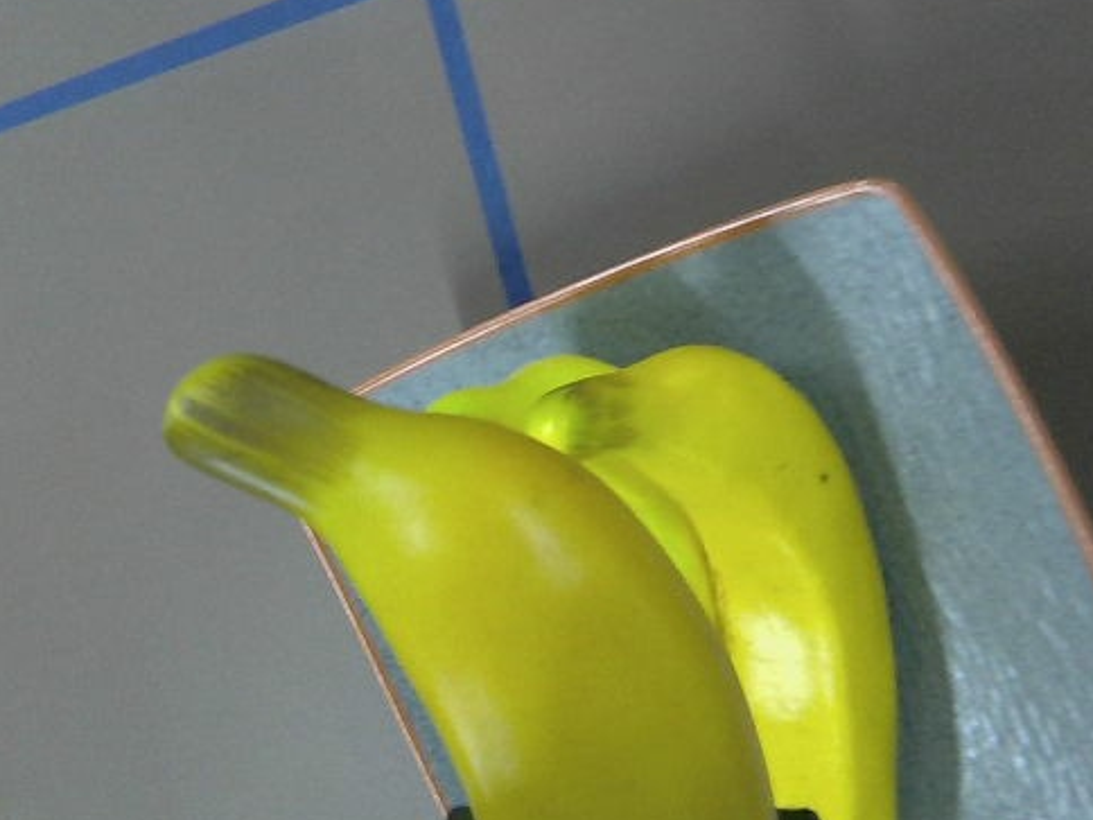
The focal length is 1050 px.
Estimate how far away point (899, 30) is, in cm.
28.3
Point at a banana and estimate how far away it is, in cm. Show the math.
Location: (572, 676)
Edges: (402, 668), (612, 497)
Apparent span = sqrt((612 - 402)**2 + (668 - 497)**2) = 271 px
True span ~ 3.4 cm
Distance = focal length * true span / apparent span = 1050 * 3.4 / 271 = 13.2 cm
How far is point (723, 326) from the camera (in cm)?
26.4
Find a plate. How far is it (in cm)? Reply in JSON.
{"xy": [1039, 721], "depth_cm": 24.8}
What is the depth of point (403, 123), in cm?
35.3
